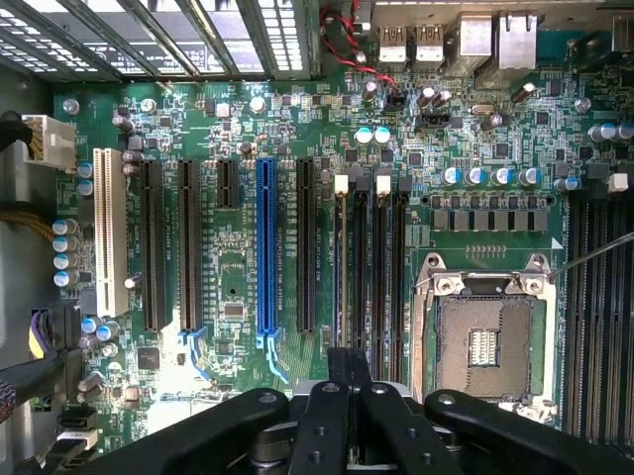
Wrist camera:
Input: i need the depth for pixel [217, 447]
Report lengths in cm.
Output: 8.8 centimeters
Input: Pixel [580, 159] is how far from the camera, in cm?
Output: 20.3 centimeters
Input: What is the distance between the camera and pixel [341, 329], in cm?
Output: 20.8 centimeters
